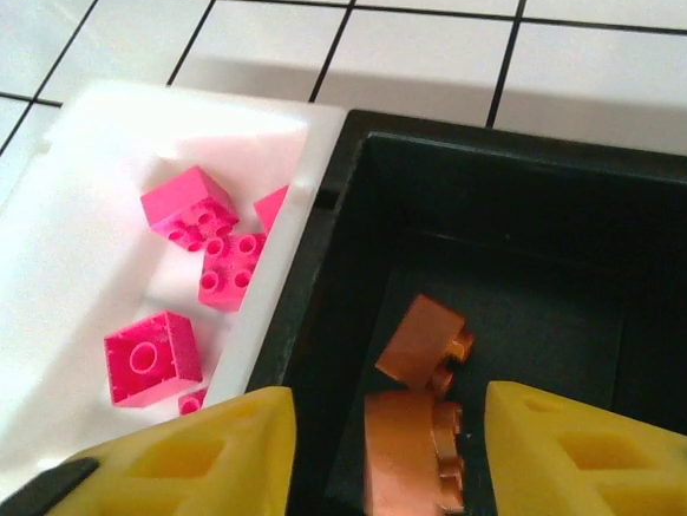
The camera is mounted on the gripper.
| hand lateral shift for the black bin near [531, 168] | right: 0.044 m |
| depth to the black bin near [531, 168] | 0.140 m |
